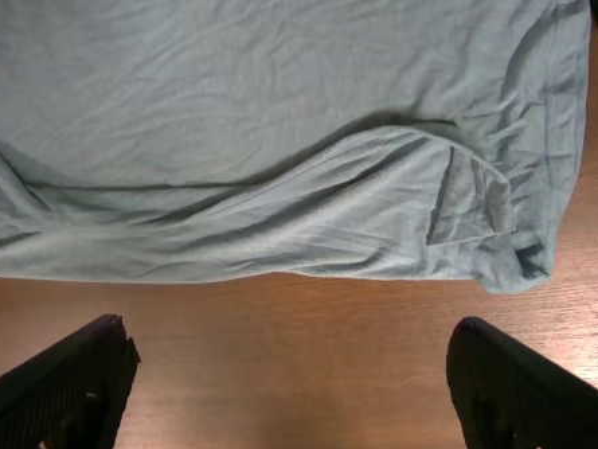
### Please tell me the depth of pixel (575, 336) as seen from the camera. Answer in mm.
About 367 millimeters.

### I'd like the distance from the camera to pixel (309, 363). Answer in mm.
Roughly 419 millimeters.

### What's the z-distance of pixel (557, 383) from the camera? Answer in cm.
The camera is 6.7 centimeters from pixel (557, 383).

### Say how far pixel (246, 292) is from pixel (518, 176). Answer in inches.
Best guess: 10.0 inches.

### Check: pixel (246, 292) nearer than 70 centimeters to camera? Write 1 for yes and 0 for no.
1

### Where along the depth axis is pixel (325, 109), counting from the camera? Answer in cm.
The camera is 36.4 centimeters from pixel (325, 109).

